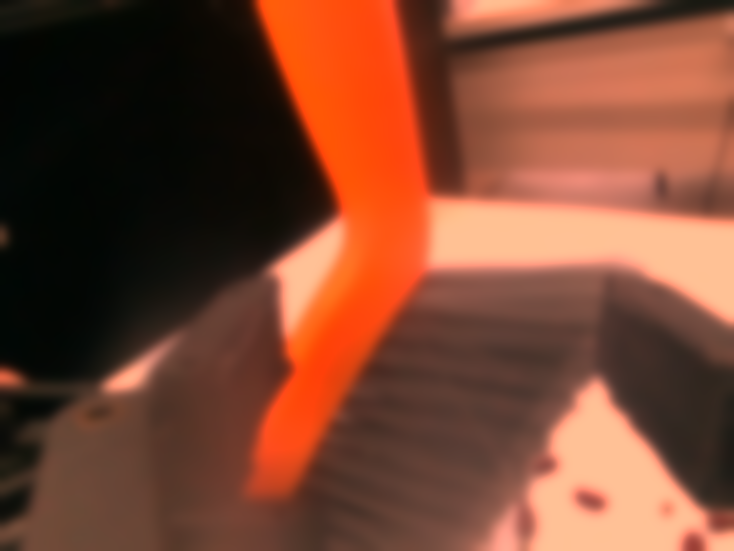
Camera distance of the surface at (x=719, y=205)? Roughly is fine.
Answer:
133 centimeters
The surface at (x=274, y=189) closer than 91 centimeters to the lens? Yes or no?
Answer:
no
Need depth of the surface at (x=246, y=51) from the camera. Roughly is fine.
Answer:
132 centimeters
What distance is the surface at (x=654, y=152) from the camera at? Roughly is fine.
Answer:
129 centimeters
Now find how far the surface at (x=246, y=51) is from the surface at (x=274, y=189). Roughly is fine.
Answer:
36 centimeters
